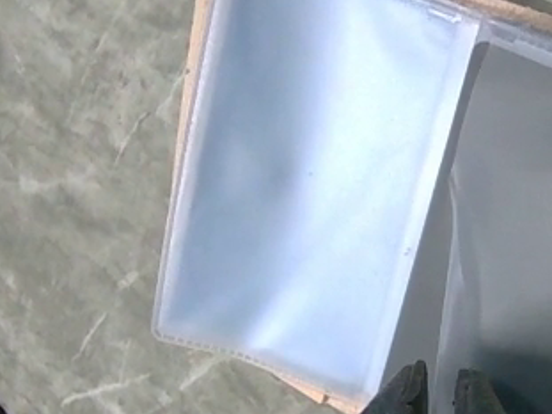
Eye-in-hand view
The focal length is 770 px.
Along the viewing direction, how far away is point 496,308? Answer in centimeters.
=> 14.1 cm.
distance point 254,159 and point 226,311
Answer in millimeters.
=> 39 mm.
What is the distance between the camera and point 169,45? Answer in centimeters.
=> 22.3 cm.
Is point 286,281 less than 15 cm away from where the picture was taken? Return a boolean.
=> False
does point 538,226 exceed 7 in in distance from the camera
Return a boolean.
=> False
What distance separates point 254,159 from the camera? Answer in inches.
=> 7.2 in.
